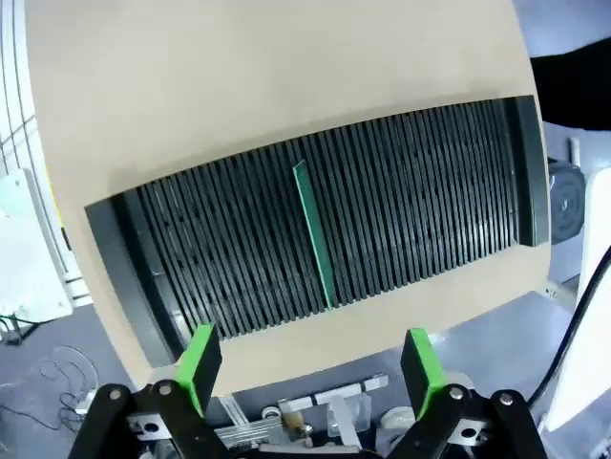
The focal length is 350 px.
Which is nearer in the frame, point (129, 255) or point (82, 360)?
point (129, 255)

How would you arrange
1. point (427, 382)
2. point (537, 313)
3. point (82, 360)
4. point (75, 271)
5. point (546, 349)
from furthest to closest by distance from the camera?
point (546, 349)
point (537, 313)
point (82, 360)
point (75, 271)
point (427, 382)

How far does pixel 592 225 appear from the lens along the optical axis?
420 mm

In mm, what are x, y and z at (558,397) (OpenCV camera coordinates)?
(550, 343, 531)

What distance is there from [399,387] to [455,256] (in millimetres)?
1440

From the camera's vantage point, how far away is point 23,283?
42.4 centimetres

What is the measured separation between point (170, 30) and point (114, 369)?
150.0 centimetres

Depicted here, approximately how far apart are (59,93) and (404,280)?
1.404 feet

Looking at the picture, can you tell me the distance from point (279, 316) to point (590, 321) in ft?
1.997

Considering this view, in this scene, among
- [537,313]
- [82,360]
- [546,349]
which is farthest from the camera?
[546,349]

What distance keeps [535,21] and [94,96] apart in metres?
1.851

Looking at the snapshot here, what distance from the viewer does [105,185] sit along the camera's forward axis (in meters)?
0.307

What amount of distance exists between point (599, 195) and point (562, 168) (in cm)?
68.4

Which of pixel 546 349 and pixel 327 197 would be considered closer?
pixel 327 197

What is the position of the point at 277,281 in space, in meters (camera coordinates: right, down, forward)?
(-0.027, 0.043, 0.338)

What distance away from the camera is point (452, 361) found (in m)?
1.576

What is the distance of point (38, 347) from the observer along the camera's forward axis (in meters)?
1.233

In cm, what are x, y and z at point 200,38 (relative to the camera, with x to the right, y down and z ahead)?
(-10.3, -19.6, 28.6)

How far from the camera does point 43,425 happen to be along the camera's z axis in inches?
52.77

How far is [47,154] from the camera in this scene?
0.287m

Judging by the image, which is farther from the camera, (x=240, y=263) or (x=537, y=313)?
(x=537, y=313)

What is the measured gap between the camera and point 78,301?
465 millimetres

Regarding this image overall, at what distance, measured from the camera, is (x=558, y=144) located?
1331 millimetres
